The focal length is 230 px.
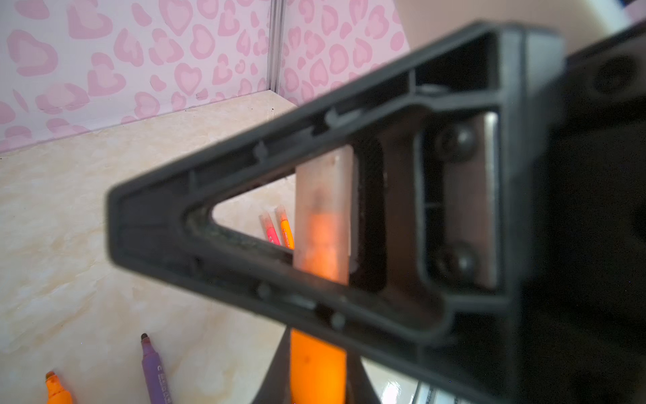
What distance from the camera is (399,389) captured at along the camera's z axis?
0.28 m

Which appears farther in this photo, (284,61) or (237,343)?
(284,61)

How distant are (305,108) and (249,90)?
834 mm

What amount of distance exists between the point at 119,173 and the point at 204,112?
27.0 cm

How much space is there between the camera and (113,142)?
45.7 centimetres

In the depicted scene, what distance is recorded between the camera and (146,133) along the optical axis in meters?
0.50

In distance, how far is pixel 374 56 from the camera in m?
0.60

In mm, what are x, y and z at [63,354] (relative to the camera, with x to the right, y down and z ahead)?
(-261, 149, 235)

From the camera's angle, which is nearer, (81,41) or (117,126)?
(81,41)

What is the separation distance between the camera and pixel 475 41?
0.138 ft

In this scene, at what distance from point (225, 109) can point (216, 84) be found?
9.2cm

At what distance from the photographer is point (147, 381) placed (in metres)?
0.23

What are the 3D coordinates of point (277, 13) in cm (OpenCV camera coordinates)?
(-11.2, -52.8, 67.8)

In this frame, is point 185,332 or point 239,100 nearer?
point 185,332

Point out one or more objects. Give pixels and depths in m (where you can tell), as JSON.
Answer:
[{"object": "held orange pen", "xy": [315, 381], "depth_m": 0.062}, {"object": "pink-red capped pen", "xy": [270, 231]}, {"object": "pen cap", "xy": [323, 195]}]

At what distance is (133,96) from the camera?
522mm

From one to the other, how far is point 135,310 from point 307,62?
0.73 meters

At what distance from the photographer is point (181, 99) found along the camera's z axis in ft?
2.00
